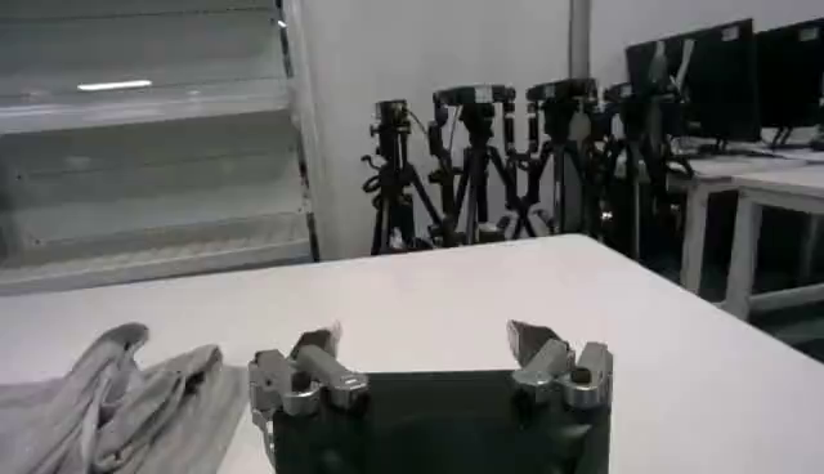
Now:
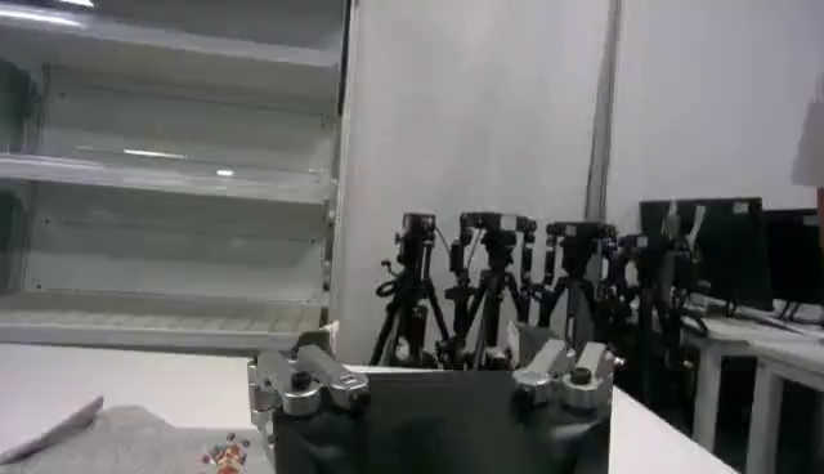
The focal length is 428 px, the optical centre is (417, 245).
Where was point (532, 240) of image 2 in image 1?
[512, 108]
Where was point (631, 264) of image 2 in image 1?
[617, 117]
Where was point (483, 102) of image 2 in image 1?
out of view
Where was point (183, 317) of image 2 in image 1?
[182, 246]
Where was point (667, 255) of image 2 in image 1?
[653, 101]
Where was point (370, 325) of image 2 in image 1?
[364, 220]
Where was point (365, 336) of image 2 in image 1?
[361, 232]
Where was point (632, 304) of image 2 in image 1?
[620, 158]
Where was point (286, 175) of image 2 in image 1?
[246, 84]
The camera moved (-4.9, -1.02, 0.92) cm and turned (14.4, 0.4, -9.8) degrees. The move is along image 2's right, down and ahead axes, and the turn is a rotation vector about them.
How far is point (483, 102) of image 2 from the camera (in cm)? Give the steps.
In image 1: out of view, so can't triangulate
Estimated depth ≈ 175.7 cm
